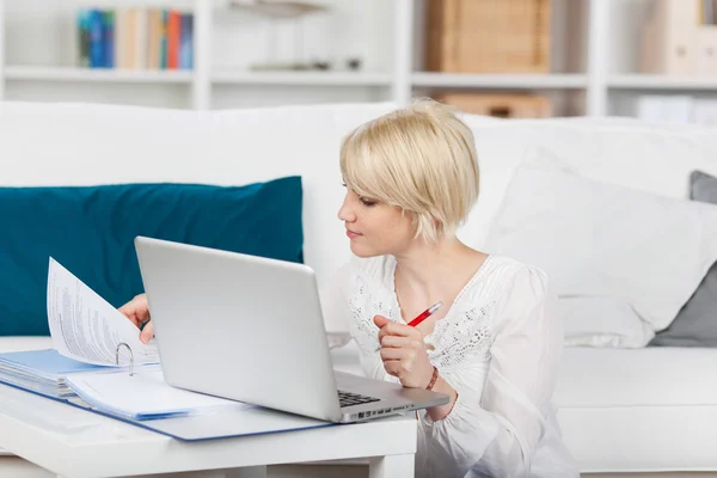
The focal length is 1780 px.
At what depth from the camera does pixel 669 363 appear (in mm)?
2995

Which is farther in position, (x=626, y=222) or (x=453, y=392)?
(x=626, y=222)

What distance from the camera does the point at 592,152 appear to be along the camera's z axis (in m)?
3.75

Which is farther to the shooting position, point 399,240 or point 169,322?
point 399,240

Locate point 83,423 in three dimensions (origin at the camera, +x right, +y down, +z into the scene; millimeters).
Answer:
(-258, 173, 1665)

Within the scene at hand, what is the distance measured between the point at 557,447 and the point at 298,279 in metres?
0.89

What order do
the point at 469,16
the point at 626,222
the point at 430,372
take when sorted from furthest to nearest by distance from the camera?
the point at 469,16
the point at 626,222
the point at 430,372

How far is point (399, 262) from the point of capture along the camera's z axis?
93.7 inches

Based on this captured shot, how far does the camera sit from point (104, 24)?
618cm

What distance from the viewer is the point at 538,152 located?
368cm

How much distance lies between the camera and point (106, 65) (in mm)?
6217

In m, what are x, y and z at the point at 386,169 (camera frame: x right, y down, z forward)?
(0.03, -0.08, 2.12)

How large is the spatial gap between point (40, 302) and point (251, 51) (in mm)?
3535

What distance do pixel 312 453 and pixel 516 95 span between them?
5072mm

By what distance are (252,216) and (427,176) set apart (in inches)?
48.4

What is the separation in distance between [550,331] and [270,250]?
3.87ft

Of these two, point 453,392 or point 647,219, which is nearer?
point 453,392

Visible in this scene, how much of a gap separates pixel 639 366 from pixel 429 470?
920 mm

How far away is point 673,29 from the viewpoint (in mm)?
6067

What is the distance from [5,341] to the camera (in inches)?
122

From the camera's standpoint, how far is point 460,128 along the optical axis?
7.17 feet

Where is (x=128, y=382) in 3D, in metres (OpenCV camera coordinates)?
(-0.24, 0.15, 1.88)

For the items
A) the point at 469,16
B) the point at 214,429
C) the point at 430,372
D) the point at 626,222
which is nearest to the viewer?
the point at 214,429
